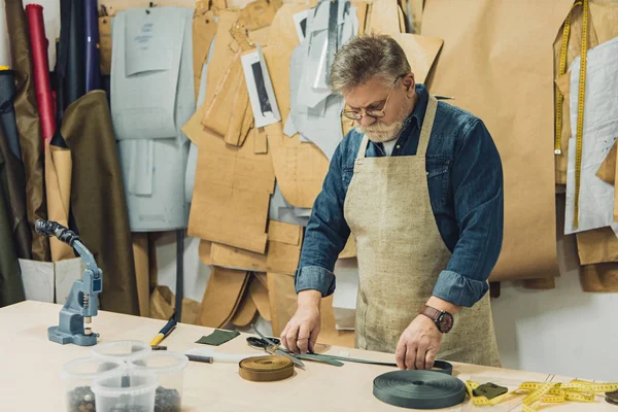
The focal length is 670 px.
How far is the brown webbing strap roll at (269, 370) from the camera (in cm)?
168.6
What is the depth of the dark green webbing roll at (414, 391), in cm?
152.7
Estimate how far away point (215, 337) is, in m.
2.033
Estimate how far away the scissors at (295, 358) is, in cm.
189.3
